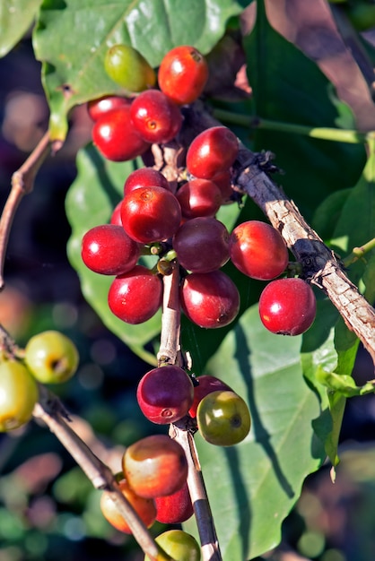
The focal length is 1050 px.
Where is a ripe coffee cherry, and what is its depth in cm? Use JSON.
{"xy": [155, 466], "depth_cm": 22.5}
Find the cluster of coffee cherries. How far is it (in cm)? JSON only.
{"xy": [181, 206], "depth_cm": 26.9}
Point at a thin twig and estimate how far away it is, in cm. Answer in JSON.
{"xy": [182, 426], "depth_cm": 24.3}
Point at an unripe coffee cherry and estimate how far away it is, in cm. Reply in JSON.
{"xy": [223, 418], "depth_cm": 23.5}
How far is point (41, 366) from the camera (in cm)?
23.9
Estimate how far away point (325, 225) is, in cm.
32.0
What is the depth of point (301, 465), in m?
0.300
